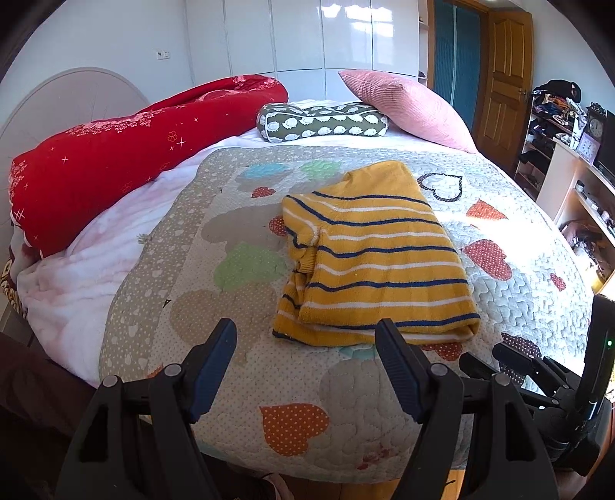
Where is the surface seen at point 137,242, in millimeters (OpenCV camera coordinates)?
(-302, -30, 346)

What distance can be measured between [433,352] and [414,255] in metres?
0.103

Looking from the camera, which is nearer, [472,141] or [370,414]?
[370,414]

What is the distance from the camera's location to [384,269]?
22.5cm

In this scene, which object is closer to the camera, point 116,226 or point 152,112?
point 116,226

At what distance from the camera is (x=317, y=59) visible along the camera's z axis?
1.497 metres

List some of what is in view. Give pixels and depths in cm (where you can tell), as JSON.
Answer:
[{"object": "yellow sweater", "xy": [373, 258], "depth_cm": 23.2}, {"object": "heart-patterned quilt", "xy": [231, 215], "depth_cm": 39.0}, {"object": "wooden door", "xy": [504, 73]}, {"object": "pink pillow", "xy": [408, 108], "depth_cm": 48.8}, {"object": "red duvet", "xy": [127, 154], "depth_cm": 44.0}, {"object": "green patterned cushion", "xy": [323, 125], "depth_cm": 62.6}]

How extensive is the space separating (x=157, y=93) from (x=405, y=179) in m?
2.025

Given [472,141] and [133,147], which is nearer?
[133,147]

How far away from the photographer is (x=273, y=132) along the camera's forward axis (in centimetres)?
61.5

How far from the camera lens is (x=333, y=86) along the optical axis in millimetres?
1692

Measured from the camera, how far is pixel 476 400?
5.7cm

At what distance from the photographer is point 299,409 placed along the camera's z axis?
0.177m

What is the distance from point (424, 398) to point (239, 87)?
1514 mm

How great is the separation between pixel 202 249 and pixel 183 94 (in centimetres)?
111.8

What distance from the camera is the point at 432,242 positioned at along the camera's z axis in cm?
23.7

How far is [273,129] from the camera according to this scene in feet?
1.993

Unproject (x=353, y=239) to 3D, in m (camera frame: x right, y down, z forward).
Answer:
(0.051, -0.021, 0.249)
